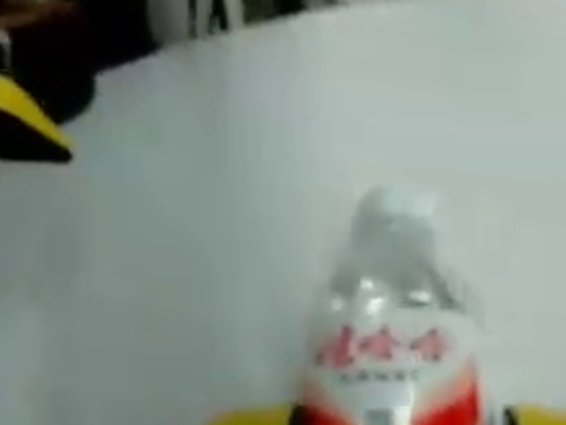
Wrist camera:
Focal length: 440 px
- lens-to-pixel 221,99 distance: 312 mm
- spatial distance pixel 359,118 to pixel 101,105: 216 mm
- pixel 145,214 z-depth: 240 mm
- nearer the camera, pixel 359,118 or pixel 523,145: pixel 523,145
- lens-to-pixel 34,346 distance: 190 mm
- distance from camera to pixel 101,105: 343 mm
